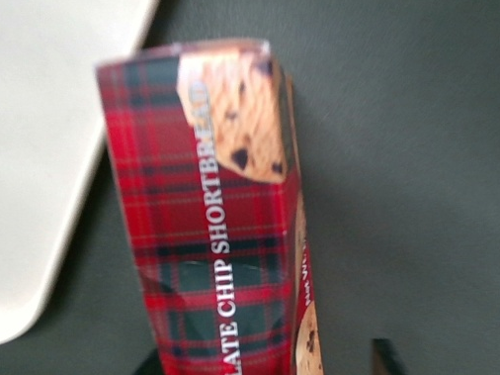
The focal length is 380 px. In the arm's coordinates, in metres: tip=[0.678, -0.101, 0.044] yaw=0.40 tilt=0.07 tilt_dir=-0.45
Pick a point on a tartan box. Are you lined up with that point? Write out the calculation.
Tartan box: pixel (223, 207)
Going straight down, the gripper lands at: (271, 345)
Gap right in the image ≈ -0.009 m
Gap up in the image ≈ 0.070 m
Image right, in the arm's axes = (cos(yaw), sin(yaw)) = (cos(0.40), sin(0.40)) = (0.921, 0.389)
Image up, in the arm's axes = (-sin(yaw), cos(yaw)) = (-0.389, 0.921)
Move = gap right · image right + gap up · image up = -0.009 · (0.921, 0.389) + 0.070 · (-0.389, 0.921) = (-0.036, 0.061) m
Target = tip + move = (0.678, -0.101) + (-0.036, 0.061) = (0.642, -0.040) m
Length of the move = √((-0.036)² + 0.061²) = 0.071 m
Lined up (within 0.02 m)? 0.071 ≥ 0.02, so no
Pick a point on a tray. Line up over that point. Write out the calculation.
Tray: pixel (32, 128)
Going straight down, the gripper lands at: (271, 345)
Gap right in the image ≈ -0.099 m
Gap up in the image ≈ 0.092 m
Image right, in the arm's axes = (cos(yaw), sin(yaw)) = (cos(0.40), sin(0.40)) = (0.921, 0.389)
Image up, in the arm's axes = (-sin(yaw), cos(yaw)) = (-0.389, 0.921)
Move = gap right · image right + gap up · image up = -0.099 · (0.921, 0.389) + 0.092 · (-0.389, 0.921) = (-0.127, 0.046) m
Target = tip + move = (0.678, -0.101) + (-0.127, 0.046) = (0.551, -0.055) m
Length of the move = √((-0.127)² + 0.046²) = 0.135 m
Lined up already (within 0.02 m)? 0.135 ≥ 0.02, so no
